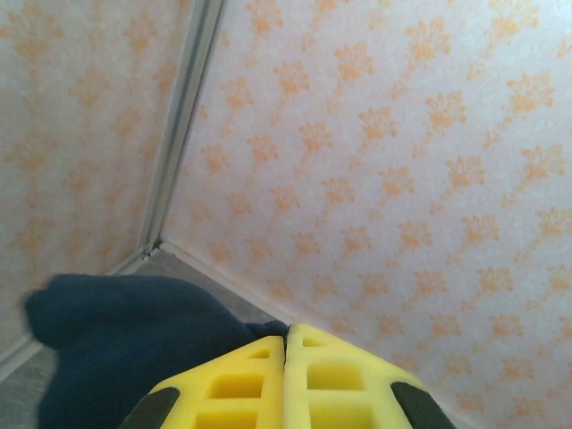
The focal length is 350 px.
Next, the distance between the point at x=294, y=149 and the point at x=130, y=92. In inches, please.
10 in
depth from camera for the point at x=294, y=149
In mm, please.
571 mm
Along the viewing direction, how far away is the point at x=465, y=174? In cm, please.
50 cm
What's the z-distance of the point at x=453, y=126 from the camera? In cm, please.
48 cm
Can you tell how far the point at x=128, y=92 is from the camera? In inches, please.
18 in
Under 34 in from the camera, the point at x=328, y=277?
yes
